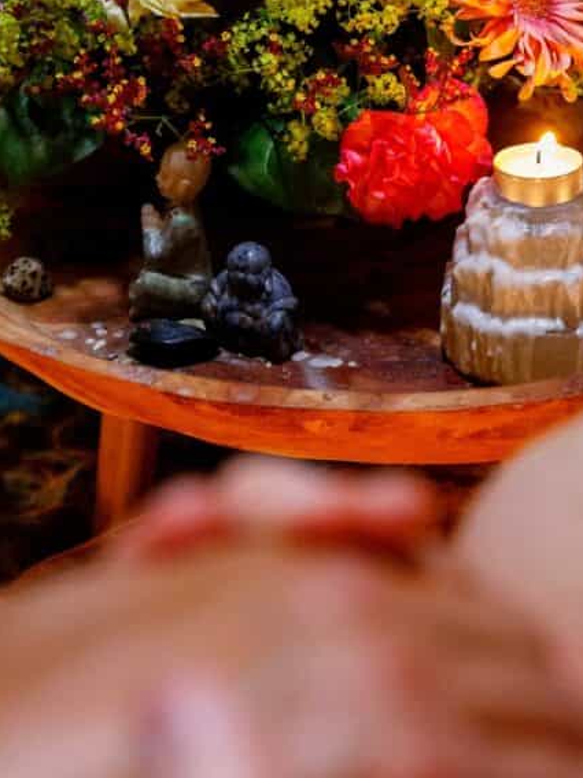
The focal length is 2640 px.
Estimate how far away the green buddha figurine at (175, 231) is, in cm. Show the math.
Endpoints: (191, 144), (165, 318)
Physical size ~ 8.2 cm
Size in the image = sqrt((191 - 165)**2 + (318 - 144)**2) = 176 px
Distance = focal length * physical size / size in the image = 2640 * 8.2 / 176 = 123.0 cm
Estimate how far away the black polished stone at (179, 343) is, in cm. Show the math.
Endpoints: (128, 344), (218, 344)
Physical size ~ 4.0 cm
Size in the image = 218 - 128 = 90 px
Distance = focal length * physical size / size in the image = 2640 * 4.0 / 90 = 117.3 cm
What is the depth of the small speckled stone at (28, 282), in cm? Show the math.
Endpoints: (0, 281), (52, 281)
Physical size ~ 2.6 cm
Size in the image = 52 - 0 = 52 px
Distance = focal length * physical size / size in the image = 2640 * 2.6 / 52 = 132.0 cm
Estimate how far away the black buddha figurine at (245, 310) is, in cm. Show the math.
Endpoints: (251, 241), (251, 357)
Physical size ~ 5.2 cm
Size in the image = 357 - 241 = 116 px
Distance = focal length * physical size / size in the image = 2640 * 5.2 / 116 = 118.3 cm
